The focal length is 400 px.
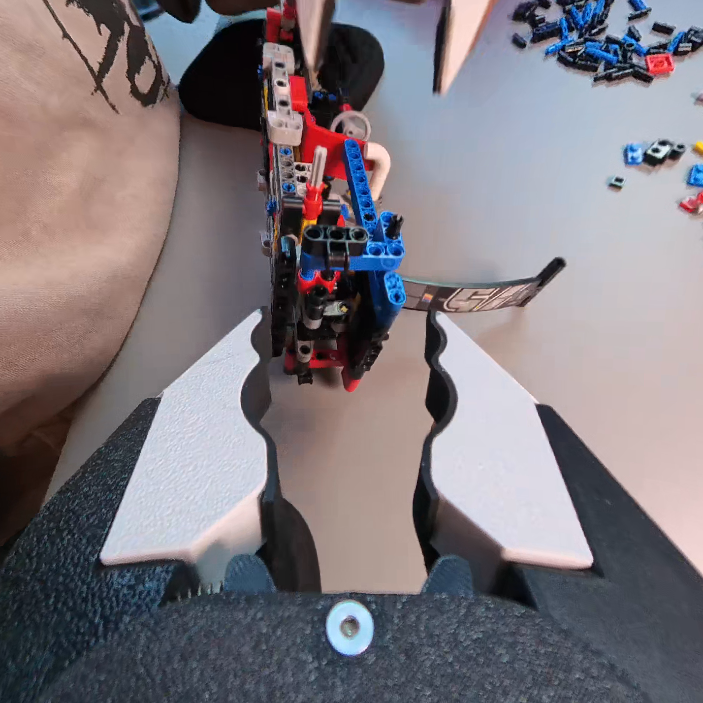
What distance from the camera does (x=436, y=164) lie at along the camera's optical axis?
29.7cm

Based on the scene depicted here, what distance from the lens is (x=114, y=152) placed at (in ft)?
0.899

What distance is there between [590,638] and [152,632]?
5.6cm

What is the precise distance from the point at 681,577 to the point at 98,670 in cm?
7.9

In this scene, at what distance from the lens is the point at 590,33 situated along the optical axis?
31.9 centimetres

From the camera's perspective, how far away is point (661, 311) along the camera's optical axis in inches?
8.79

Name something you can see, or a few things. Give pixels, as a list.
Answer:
- bench (544,389)

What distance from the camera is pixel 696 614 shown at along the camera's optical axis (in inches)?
2.15

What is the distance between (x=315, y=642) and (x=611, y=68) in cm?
40.8

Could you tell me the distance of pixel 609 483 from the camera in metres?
0.073

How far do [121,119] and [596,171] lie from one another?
0.333m

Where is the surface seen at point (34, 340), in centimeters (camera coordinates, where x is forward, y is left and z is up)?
(21.9, 17.4, 0.6)

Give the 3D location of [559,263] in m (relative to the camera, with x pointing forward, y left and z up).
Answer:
(0.206, -0.109, 0.046)

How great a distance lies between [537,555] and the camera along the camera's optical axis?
0.062m

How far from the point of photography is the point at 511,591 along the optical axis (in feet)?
0.209
